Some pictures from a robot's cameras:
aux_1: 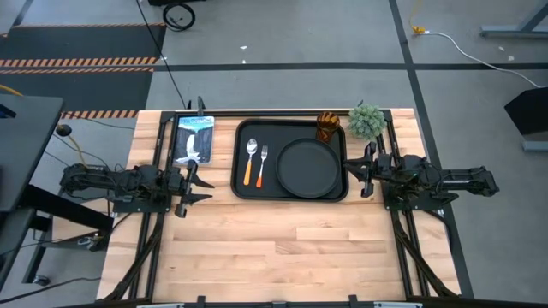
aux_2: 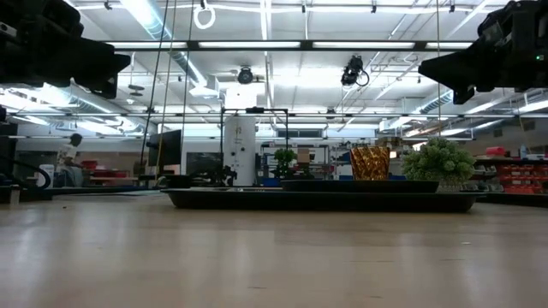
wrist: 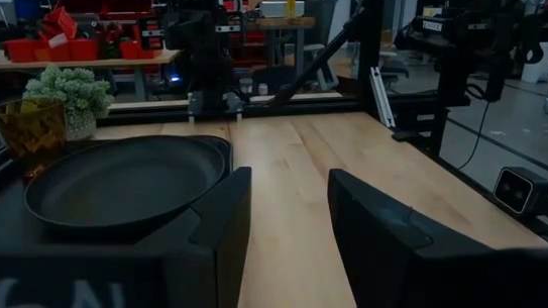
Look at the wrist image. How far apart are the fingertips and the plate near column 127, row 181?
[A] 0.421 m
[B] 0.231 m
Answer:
A
